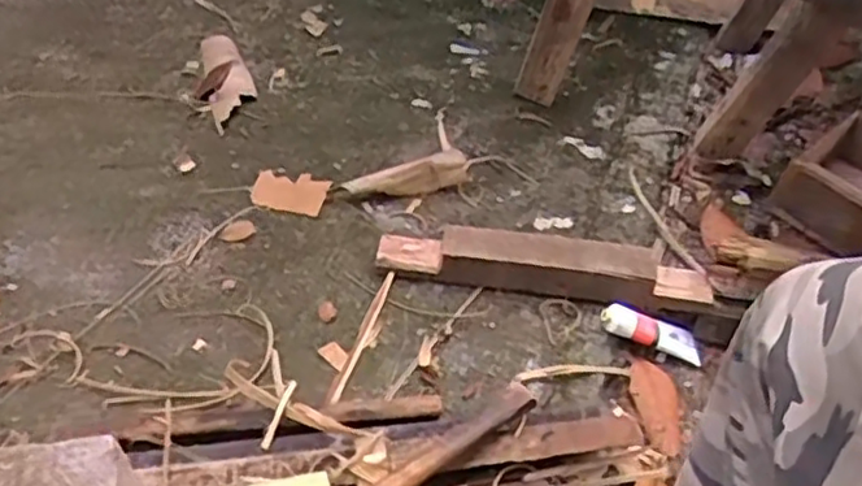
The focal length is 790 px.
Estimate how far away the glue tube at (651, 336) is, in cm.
94.1
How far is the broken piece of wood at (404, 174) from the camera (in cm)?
106.1
